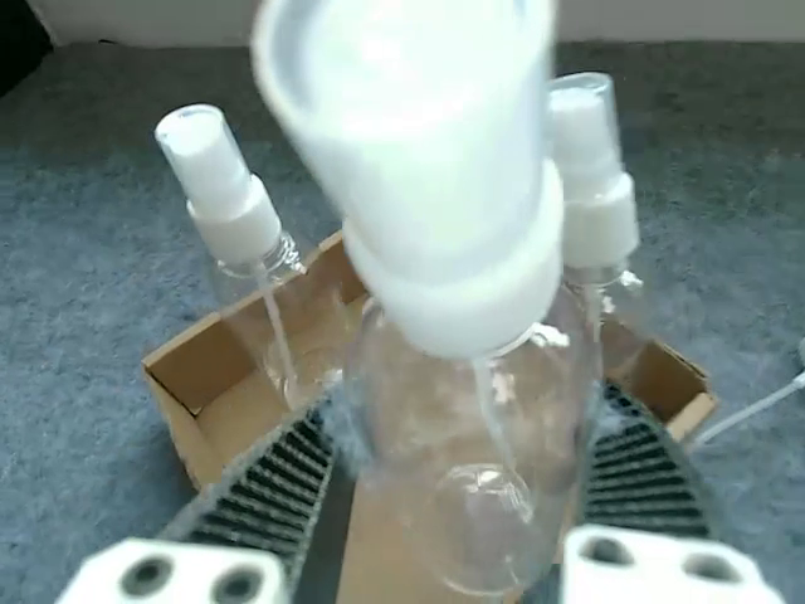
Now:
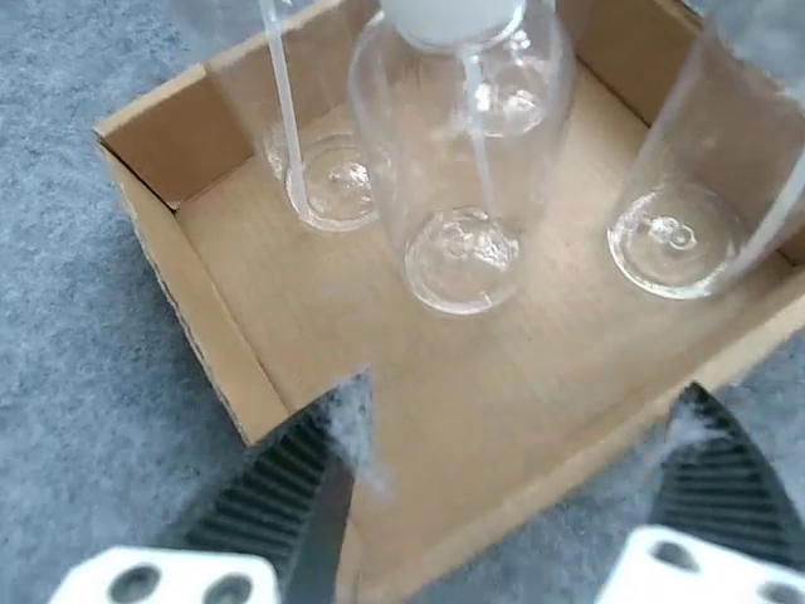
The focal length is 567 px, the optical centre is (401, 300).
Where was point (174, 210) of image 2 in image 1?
[195, 415]
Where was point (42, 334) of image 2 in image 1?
[88, 523]
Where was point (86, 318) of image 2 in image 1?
[123, 508]
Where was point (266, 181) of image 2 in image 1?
[266, 388]
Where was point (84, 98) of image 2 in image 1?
[127, 334]
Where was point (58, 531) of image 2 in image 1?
out of view
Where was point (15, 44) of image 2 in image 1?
[73, 295]
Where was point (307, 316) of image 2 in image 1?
hidden
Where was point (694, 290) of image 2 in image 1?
hidden
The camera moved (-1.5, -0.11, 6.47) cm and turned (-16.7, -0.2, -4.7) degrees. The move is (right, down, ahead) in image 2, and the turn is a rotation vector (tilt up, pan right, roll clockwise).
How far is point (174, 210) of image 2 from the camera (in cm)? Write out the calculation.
Match in image 1: (195, 415)
Lens distortion: small
Without the rotation = (195, 415) rotated by (16.7, 0.2, 4.7) degrees = (198, 231)
Disparity in x = 198 - 174 = 24 px
Pixels from centre = 198 - 401 = -203 px
Depth = (focal length * move right - pixels from centre * move ahead) / disparity = (567 * (-1.5) - (-203) * 6.47) / 24 = (-850.5 - (-1313.41)) / 24 = 462.91 / 24 = 19.3 cm
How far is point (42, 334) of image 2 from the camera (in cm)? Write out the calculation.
Match in image 1: (88, 523)
Lens distortion: small
Without the rotation = (88, 523) rotated by (16.7, 0.2, 4.7) degrees = (100, 323)
Disparity in x = 100 - 42 = 58 px
Pixels from centre = 100 - 401 = -301 px
Depth = (focal length * move right - pixels from centre * move ahead) / disparity = (567 * (-1.5) - (-301) * 6.47) / 58 = (-850.5 - (-1947.47)) / 58 = 1096.97 / 58 = 18.9 cm
